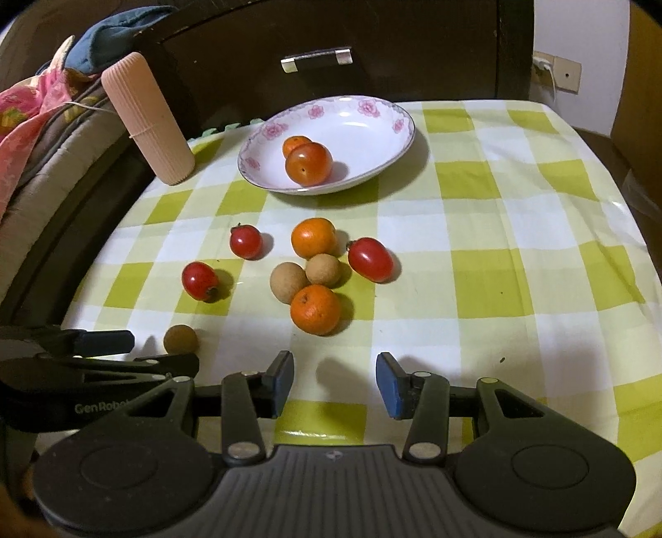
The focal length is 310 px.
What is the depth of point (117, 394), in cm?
10.9
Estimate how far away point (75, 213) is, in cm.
28.9
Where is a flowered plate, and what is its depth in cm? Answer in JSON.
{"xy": [366, 133], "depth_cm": 31.6}
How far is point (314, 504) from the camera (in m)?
0.042
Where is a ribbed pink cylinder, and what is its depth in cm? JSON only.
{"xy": [129, 82], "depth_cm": 22.7}
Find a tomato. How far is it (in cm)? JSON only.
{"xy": [368, 258], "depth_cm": 21.0}
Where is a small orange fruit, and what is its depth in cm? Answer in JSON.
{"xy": [315, 305], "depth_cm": 19.1}
